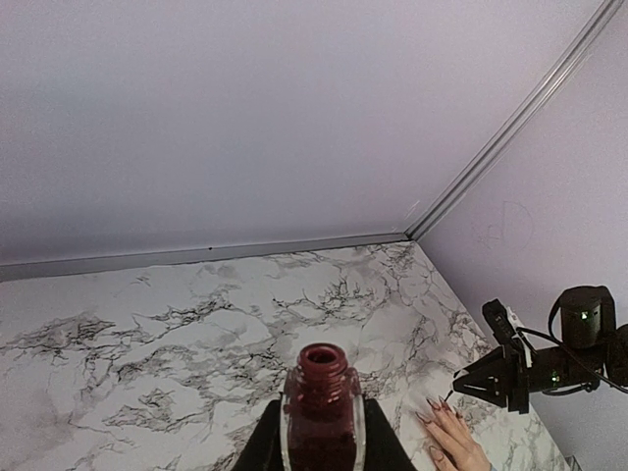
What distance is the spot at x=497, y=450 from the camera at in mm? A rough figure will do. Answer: It's about 426 mm away.
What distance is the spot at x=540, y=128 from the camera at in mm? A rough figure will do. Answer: It's about 593 mm away.
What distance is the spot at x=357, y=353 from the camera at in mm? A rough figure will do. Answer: It's about 435 mm away.
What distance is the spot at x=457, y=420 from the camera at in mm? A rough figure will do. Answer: It's about 408 mm away.
